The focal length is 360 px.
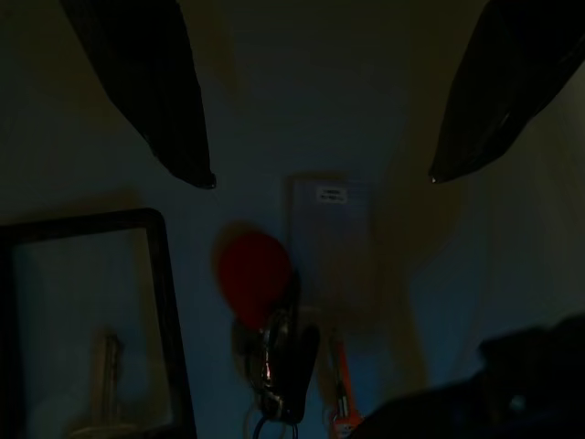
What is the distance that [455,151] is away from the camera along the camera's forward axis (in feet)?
0.310

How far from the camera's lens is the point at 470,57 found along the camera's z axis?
84 mm

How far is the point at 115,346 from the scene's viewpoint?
0.166 meters

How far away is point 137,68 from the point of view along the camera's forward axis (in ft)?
0.215

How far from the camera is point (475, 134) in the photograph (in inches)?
3.40

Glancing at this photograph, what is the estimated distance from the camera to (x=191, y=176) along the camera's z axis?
96mm

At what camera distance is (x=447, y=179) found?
0.101 metres

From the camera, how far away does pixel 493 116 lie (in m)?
0.080
